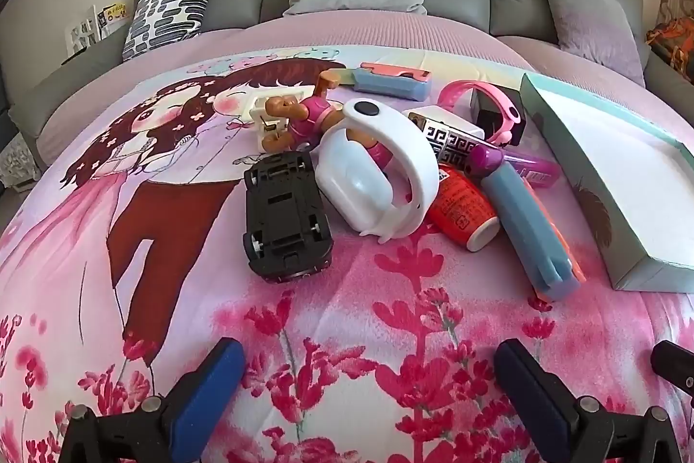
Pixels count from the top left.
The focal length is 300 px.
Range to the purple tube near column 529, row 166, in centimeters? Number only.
14.8
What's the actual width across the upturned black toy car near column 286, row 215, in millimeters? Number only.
35
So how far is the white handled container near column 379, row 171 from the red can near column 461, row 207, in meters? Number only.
0.042
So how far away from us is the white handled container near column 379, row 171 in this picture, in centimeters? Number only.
13.5
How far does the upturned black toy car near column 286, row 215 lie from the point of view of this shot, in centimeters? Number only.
11.6
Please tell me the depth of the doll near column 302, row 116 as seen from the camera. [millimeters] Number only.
147
